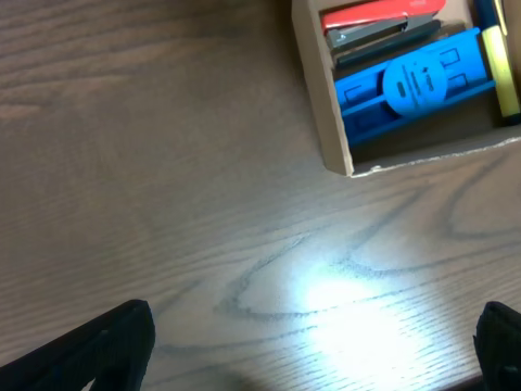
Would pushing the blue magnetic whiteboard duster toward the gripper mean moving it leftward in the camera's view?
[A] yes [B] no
A

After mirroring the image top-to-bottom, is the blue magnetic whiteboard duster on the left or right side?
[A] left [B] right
B

